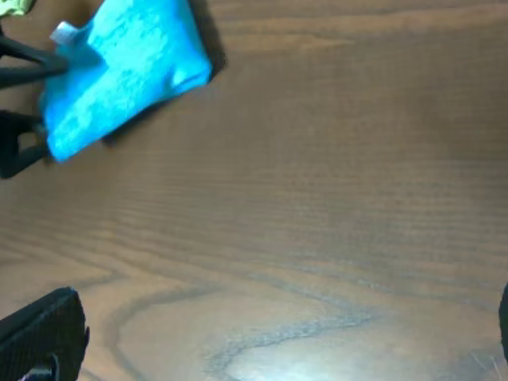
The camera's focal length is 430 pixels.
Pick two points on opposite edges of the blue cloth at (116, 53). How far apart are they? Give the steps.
True span ≈ 15.1 cm
Edges: (44, 92), (191, 13)
Span in pixels = √((191 - 44)² + (92 - 13)²) = 167 px
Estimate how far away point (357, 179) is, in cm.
27.2
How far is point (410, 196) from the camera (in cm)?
25.5
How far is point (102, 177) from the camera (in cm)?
37.0
